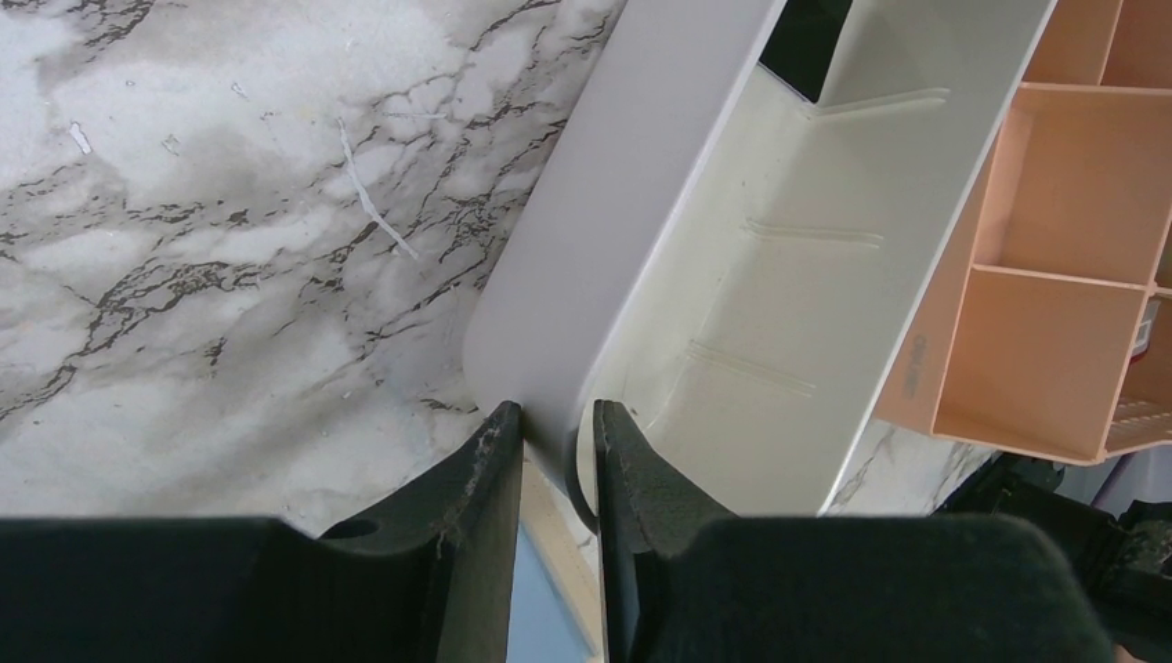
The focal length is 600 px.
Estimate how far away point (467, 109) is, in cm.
17.9
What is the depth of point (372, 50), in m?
0.162
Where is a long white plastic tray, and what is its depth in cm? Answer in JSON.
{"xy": [709, 282], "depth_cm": 23.7}
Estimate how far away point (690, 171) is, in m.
0.122
